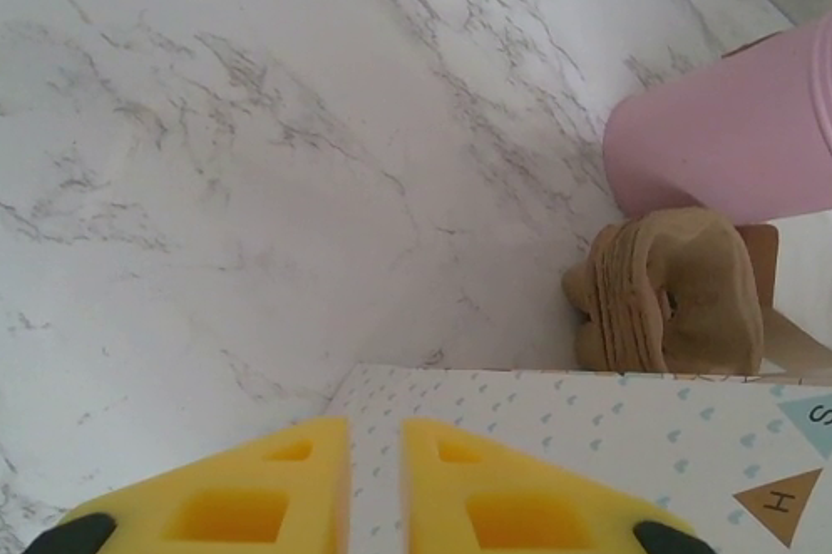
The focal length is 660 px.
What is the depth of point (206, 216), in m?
0.30
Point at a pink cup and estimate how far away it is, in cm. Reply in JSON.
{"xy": [765, 134], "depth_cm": 35.0}
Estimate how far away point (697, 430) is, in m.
0.16
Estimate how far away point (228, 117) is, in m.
0.32
